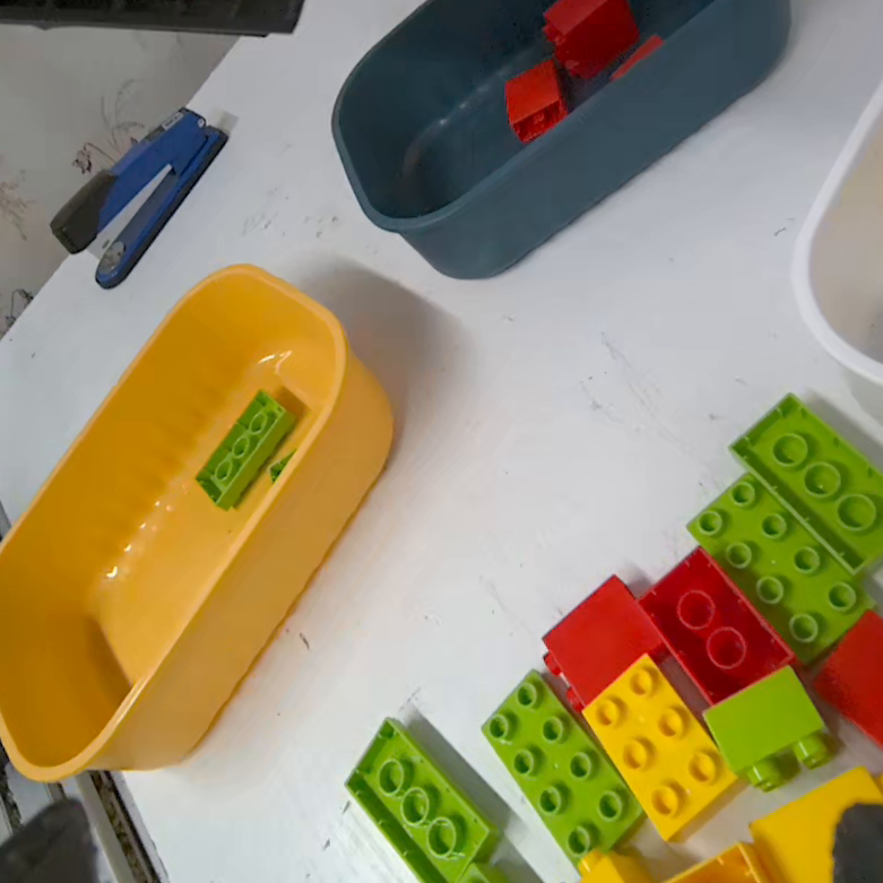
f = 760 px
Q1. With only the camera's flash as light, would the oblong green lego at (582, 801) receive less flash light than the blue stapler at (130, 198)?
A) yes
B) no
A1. B) no

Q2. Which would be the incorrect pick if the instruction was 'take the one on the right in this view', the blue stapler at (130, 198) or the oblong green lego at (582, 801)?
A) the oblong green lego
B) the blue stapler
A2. B) the blue stapler

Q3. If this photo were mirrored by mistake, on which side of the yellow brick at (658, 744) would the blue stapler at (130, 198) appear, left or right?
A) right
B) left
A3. A) right

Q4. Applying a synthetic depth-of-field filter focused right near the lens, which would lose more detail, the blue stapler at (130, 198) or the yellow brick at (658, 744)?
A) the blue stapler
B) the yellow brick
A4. A) the blue stapler

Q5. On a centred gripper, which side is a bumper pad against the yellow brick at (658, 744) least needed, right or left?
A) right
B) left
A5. B) left

